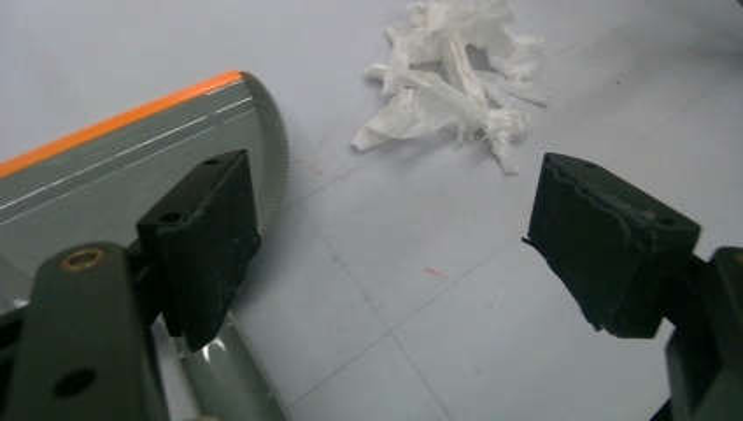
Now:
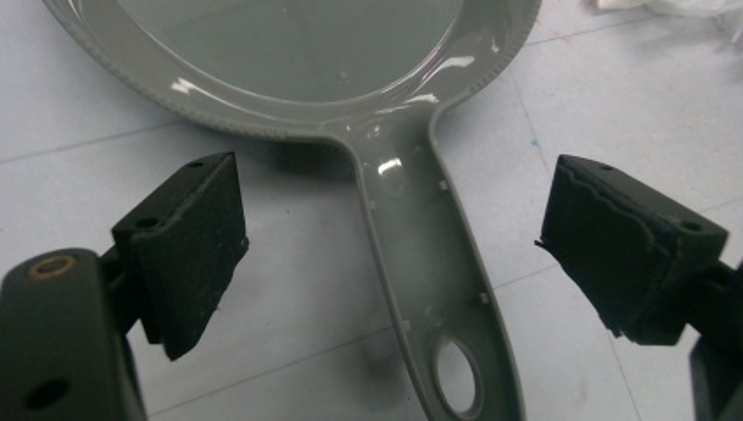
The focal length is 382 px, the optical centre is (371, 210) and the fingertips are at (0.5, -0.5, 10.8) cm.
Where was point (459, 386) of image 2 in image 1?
out of view
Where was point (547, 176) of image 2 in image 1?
[351, 279]
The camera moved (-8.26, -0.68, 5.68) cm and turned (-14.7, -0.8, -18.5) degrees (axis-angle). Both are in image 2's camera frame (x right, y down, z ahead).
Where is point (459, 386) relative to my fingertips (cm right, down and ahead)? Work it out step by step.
Match in image 1: out of view, so can't triangulate
Estimated depth ≈ 13.6 cm
Right of the camera = (x - centre x) × depth / focal length = (459 - 371) × 13.6 / 382 = 3.1 cm
Down from the camera = (y - centre y) × depth / focal length = (386 - 210) × 13.6 / 382 = 6.3 cm
From the fingertips = (right, down, depth) - fingertips = (3.1, 6.3, 13.6) - (0.5, -0.5, 10.8) = (2.6, 6.8, 2.8) cm
Between the fingers? no
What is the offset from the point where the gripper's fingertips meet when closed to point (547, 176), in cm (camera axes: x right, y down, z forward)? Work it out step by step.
Match in image 1: (351, 279)
Lens distortion: small
Without the rotation = (351, 279) rotated by (14.7, 0.8, 18.5) degrees = (352, 173)
Disparity in x = 352 - 547 = -195 px
Pixels from centre = 352 - 371 = -19 px
Depth = (focal length × move right - pixels from centre × move ahead) / disparity = (382 × (-8.26) - (-19) × 5.68) / (-195) = (-3155.32 - (-107.92)) / (-195) = -3047.4 / (-195) = 15.6 cm
Right of the camera = (x - centre x) × depth / focal length = (547 - 371) × 15.6 / 382 = 7.2 cm
Down from the camera = (y - centre y) × depth / focal length = (176 - 210) × 15.6 / 382 = -1.4 cm
From the fingertips = (right, down, depth) - fingertips = (7.2, -1.4, 15.6) - (0.5, -0.5, 10.8) = (6.7, -0.9, 4.8) cm
Between the fingers? no
